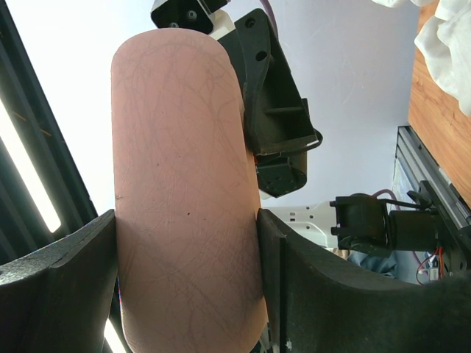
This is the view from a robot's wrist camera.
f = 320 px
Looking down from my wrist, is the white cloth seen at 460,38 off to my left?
no
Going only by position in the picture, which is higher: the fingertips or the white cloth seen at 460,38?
the white cloth seen at 460,38
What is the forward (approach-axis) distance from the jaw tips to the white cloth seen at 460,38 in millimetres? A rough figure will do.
about 195 millimeters
